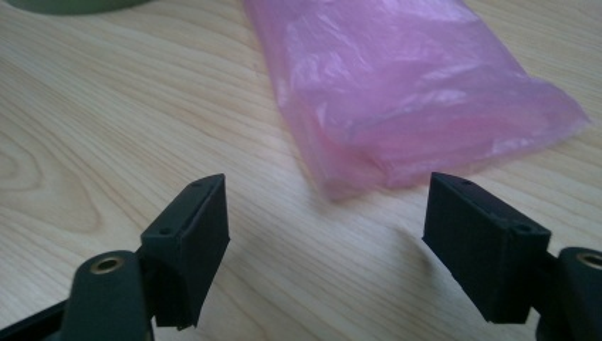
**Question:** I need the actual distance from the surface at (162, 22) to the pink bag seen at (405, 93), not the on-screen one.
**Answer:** 15.0 centimetres

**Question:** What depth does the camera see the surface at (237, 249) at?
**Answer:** 11.1 centimetres

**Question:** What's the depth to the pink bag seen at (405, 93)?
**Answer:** 13.9 centimetres

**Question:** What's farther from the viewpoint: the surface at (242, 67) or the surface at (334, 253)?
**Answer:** the surface at (242, 67)

